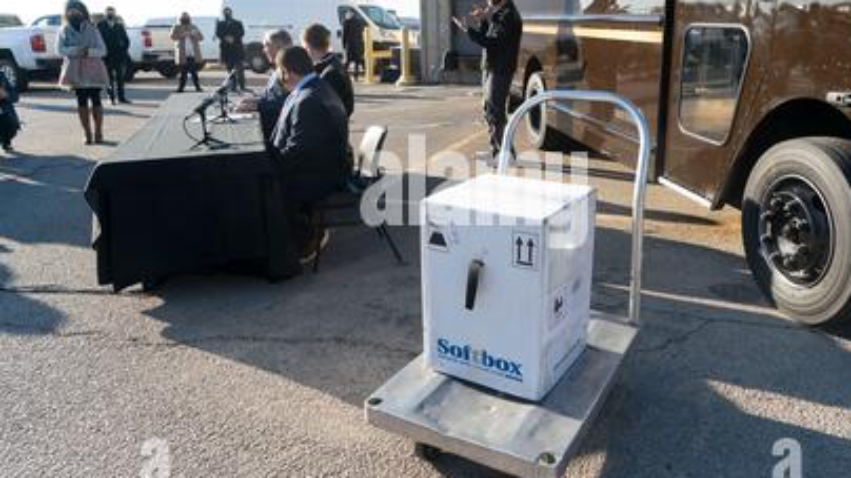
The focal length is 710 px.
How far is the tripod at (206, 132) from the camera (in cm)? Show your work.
Endpoints: (190, 113), (214, 149)
Actual size ≈ 27.4 cm
Size in the image = √((214 − 190)² + (149 − 113)²) = 43 px
Distance from the camera = focal length × actual size ÷ size in the image = 710 × 27.4 ÷ 43 = 452.4 cm
